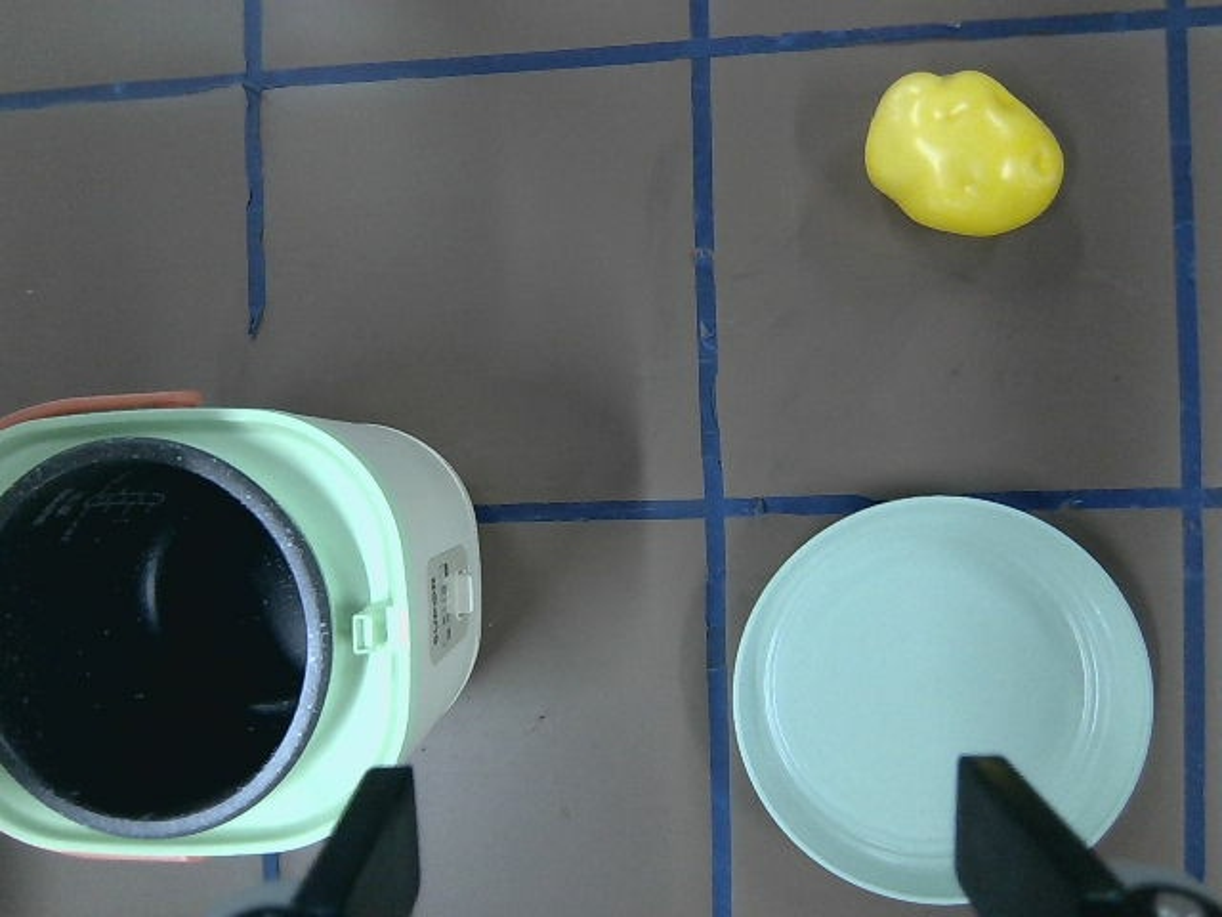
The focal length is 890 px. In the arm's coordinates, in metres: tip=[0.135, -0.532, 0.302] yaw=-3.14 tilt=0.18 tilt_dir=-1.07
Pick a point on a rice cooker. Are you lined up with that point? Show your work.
Rice cooker: at (432, 554)
Spot straight below the gripper: (693, 596)
Offset right in the image: about -0.104 m
Offset up in the image: about 0.030 m
Image right, in the arm's axes = (cos(yaw), sin(yaw)) = (cos(-3.14), sin(-3.14)) = (-1.000, -0.002)
Image up, in the arm's axes = (-sin(yaw), cos(yaw)) = (0.002, -1.000)
Move = offset right * image right + offset up * image up = -0.104 * (-1.000, -0.002) + 0.030 * (0.002, -1.000) = (0.104, -0.030) m
Target = tip + move = (0.135, -0.532) + (0.104, -0.030) = (0.239, -0.562) m
Length of the move = sqrt(0.104^2 + (-0.030)^2) = 0.108 m
Lined up (within 0.02 m)? 0.108 >= 0.02, so no
